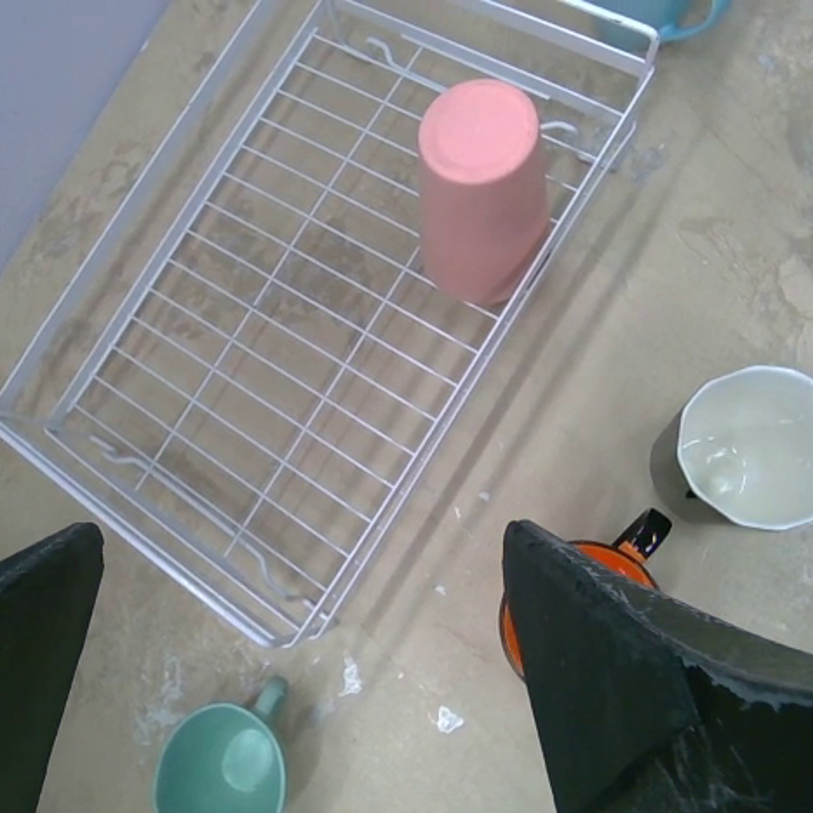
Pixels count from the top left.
For alignment with the pink tumbler, what lateral step should the arm take (inches)? A rough figure will do. right: 3 inches
Side offset from my fingertips to the orange mug seen at (629, 556) (inches)? A rough figure will do. right: 7 inches
In this image, how far are the gripper's fingertips from the rack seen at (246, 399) (inches)? A rough figure will do. 15 inches
The gripper needs to line up with the teal-green mug seen at (221, 770); what side-to-side move does that take (inches)? A rough figure will do. left: 3 inches
Quick one: depth of the pink tumbler (inches)? A rough figure will do. 14 inches
How far away along the pointing direction is the teal-green mug seen at (221, 770) from the gripper fingertips (inches)? A rough figure will do. 2 inches
